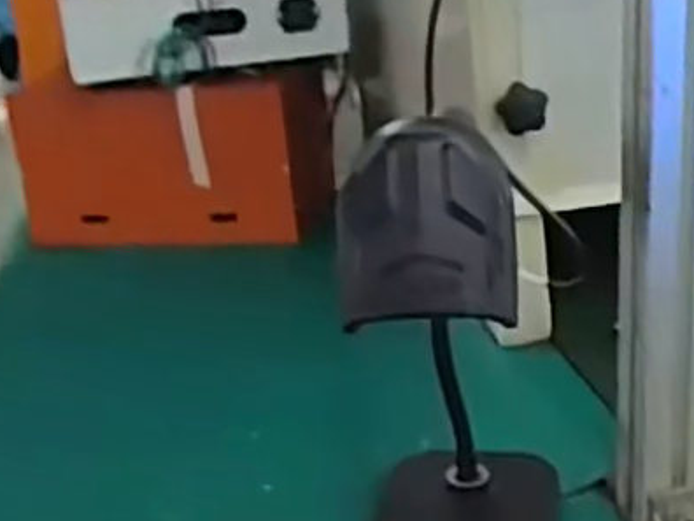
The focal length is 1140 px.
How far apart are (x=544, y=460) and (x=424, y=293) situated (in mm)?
266

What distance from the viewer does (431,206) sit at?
0.46 meters

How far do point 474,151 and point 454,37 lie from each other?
35.1 cm

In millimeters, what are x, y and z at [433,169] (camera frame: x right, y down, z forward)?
(35, -37, 460)

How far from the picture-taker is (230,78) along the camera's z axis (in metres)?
1.10

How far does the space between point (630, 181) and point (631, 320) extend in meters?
0.07

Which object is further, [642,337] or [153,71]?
[153,71]

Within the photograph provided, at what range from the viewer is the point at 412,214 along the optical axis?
462 mm

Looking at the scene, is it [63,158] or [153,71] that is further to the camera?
[63,158]

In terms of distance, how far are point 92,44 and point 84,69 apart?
0.90 inches

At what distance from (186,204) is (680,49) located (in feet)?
2.31

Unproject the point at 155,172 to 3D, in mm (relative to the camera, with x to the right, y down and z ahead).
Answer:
(-188, -86, 1144)

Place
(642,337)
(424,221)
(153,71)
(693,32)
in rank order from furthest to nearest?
(153,71), (642,337), (693,32), (424,221)

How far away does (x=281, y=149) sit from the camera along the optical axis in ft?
3.73

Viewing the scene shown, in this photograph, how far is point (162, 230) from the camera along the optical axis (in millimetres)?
1158

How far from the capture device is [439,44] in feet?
2.62

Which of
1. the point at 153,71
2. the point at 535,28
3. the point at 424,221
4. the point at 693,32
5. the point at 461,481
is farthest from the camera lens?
the point at 153,71

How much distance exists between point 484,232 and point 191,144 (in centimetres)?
68.3

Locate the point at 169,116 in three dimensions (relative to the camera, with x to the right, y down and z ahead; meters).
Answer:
(-0.173, -0.141, 1.133)

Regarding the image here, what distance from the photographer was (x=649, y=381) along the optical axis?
1.885ft

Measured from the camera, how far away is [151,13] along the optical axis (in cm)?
105.0

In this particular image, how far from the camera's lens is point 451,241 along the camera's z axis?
0.46m

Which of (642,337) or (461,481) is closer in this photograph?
(642,337)
